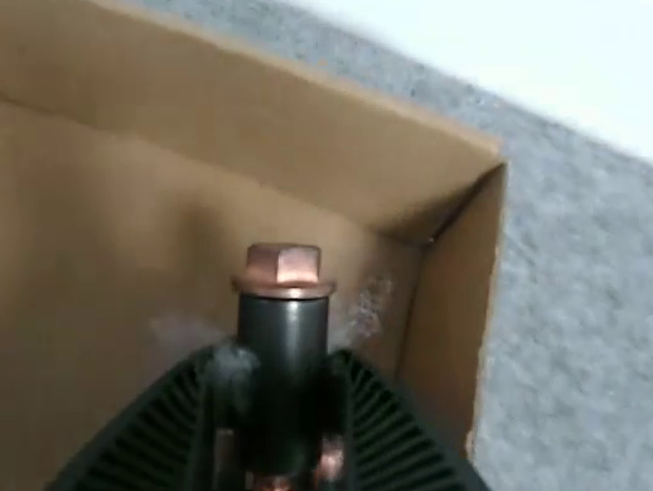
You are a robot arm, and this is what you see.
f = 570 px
Q1. In terms of distance from the camera, by what margin does point <28, 145> exceed point <339, 370>? A rough figure will do. Say it as you would aloud.
A1. six centimetres

Q2. Estimate, in the real 3D scene, the distance from point <339, 370> to point <491, 429>. A rough figure will do. Say it as you would aloud.
A2. eight centimetres

Q3. how much deeper in the frame is point <637, 183> than point <491, 429>
A rough figure will do. Say it as you would aloud.
A3. five centimetres

Q4. What's the z-distance of point <160, 163> from the camera? A rough figure will do. Say it as you would aloud.
A4. eighteen centimetres

Q5. Could you estimate how far point <149, 95> is from the camera? A rough figure will do. Say it as you would aloud.
A5. sixteen centimetres

Q6. How far away does point <6, 314> sit from the point where this was shot? A rough figure will do. Say it as you would aloud.
A6. fifteen centimetres

